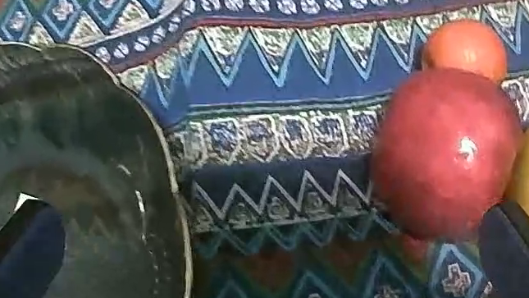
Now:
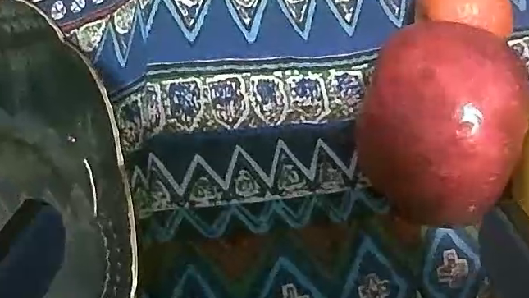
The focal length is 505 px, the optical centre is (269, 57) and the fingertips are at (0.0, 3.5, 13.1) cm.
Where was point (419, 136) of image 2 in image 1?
[424, 166]
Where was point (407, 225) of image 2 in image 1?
[416, 242]
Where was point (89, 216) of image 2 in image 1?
[137, 238]
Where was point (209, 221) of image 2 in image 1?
[246, 240]
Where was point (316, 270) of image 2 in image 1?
[337, 281]
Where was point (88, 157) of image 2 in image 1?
[140, 188]
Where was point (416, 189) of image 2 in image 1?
[422, 211]
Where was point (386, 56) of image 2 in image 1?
[397, 97]
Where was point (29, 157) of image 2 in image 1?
[77, 186]
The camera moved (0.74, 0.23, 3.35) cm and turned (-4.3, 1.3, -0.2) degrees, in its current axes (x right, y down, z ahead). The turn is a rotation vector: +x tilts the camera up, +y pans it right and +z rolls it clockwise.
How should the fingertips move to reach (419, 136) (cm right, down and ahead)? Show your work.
In image 1: (424, 166)
Lens distortion: too large to triangulate
Estimated depth ≈ 15.2 cm
Right of the camera ≈ 4.7 cm
Down from the camera ≈ 2.5 cm
From the fingertips = (right, down, depth) − fingertips = (4.7, 2.5, 15.2) − (0.0, 3.5, 13.1) = (4.7, -1.0, 2.1) cm
Between the fingers? no
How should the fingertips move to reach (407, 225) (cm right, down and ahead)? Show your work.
In image 1: (416, 242)
Lens distortion: too large to triangulate
Estimated depth ≈ 19.2 cm
Right of the camera ≈ 5.6 cm
Down from the camera ≈ 6.8 cm
From the fingertips = (right, down, depth) − fingertips = (5.6, 6.8, 19.2) − (0.0, 3.5, 13.1) = (5.6, 3.3, 6.1) cm
Between the fingers? no
